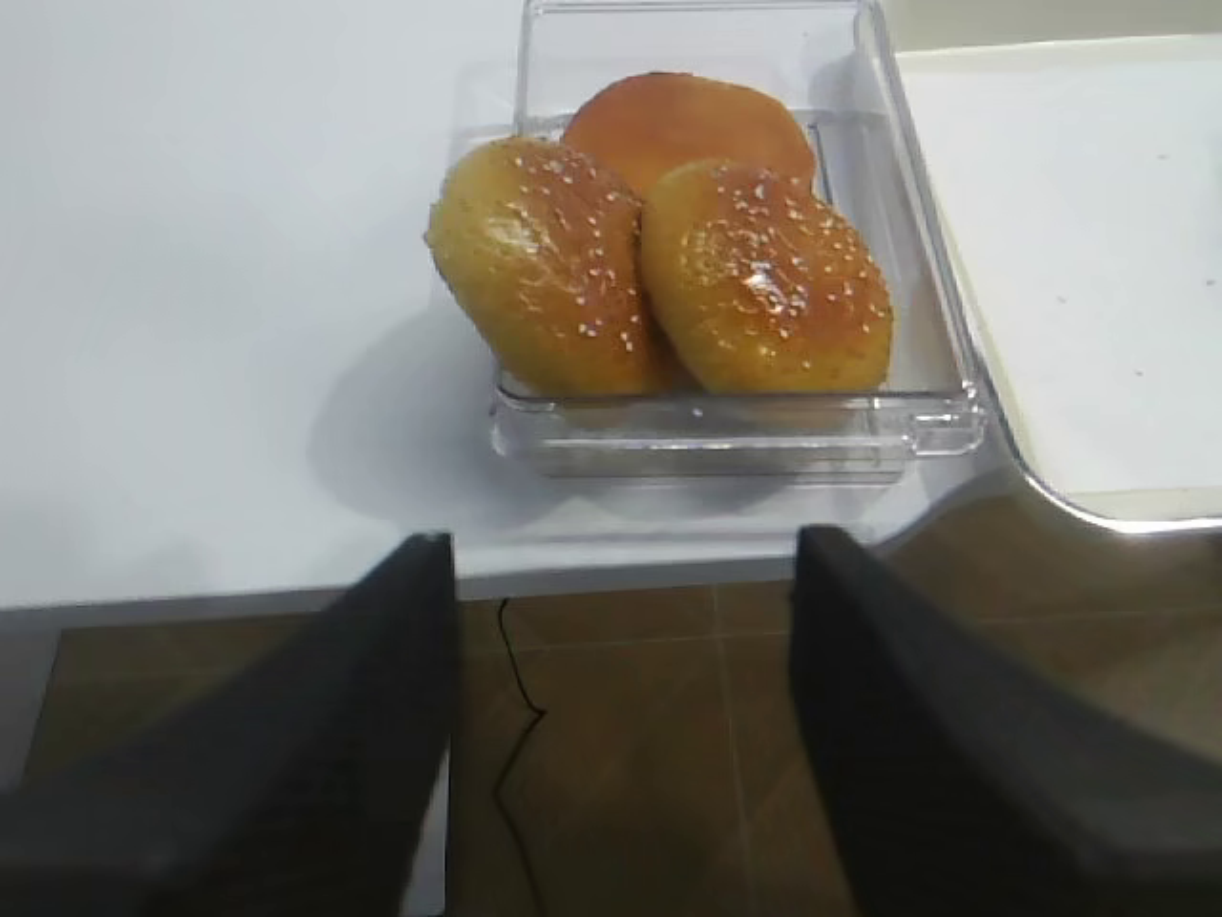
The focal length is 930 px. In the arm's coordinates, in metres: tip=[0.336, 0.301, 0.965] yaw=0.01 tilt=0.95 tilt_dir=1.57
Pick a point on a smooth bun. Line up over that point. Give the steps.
Smooth bun: at (688, 117)
Spot straight below the gripper: (603, 830)
Offset right in the image ≈ 0.031 m
Offset up in the image ≈ 0.246 m
Image right, in the arm's axes = (cos(yaw), sin(yaw)) = (cos(0.01), sin(0.01)) = (1.000, 0.010)
Image up, in the arm's axes = (-sin(yaw), cos(yaw)) = (-0.010, 1.000)
Move = offset right · image right + offset up · image up = 0.031 · (1.000, 0.010) + 0.246 · (-0.010, 1.000) = (0.029, 0.246) m
Goal = tip + move = (0.336, 0.301) + (0.029, 0.246) = (0.365, 0.547) m
Distance to move = √(0.029² + 0.246²) = 0.248 m
Lined up before moving (within 0.02 m)? 0.248 ≥ 0.02, so no
